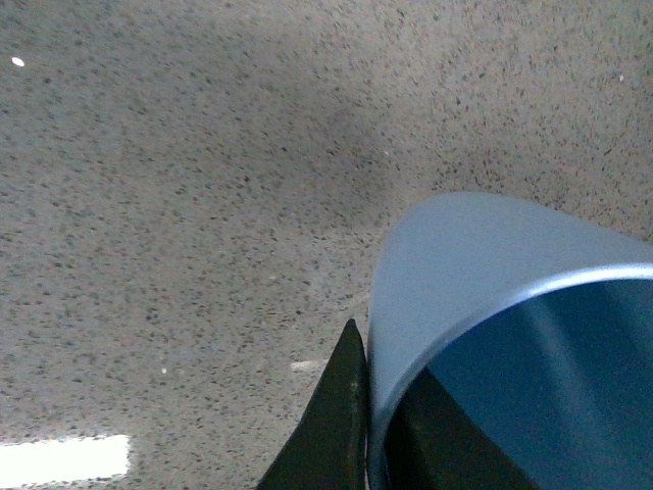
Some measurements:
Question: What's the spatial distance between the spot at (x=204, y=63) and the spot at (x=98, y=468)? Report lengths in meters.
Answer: Roughly 0.218 m.

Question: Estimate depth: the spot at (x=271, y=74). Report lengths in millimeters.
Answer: 219 mm or so.

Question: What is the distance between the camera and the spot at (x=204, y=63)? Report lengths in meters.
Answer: Roughly 0.214 m.

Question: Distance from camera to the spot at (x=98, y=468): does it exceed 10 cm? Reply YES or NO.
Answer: YES

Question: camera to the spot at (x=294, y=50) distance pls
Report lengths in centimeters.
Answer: About 22.0 cm from the camera.

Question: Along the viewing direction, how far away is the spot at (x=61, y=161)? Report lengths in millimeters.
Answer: It's about 204 mm away.

